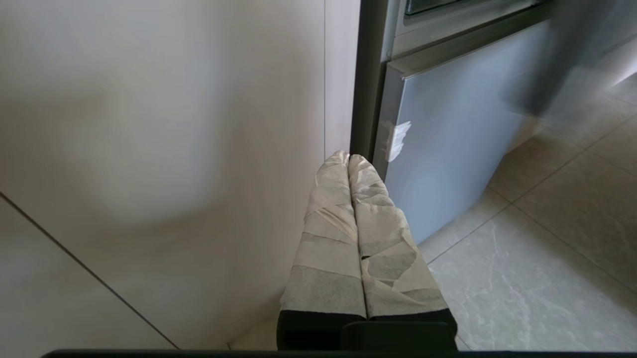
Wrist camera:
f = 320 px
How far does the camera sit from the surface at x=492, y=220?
Relative to the camera, the surface at x=492, y=220 sits at a depth of 50 in.
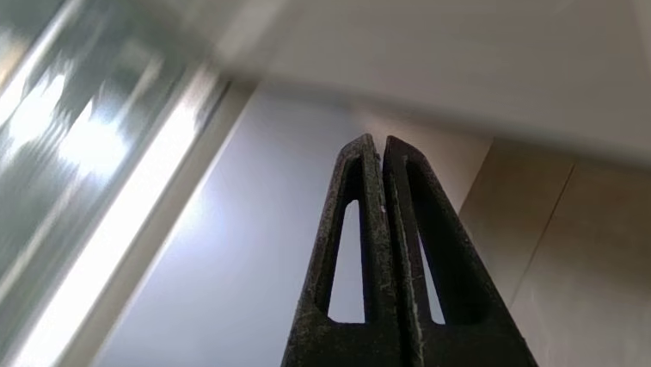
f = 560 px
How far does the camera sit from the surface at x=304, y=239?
Relative to the camera, the surface at x=304, y=239 sits at a depth of 33 in.
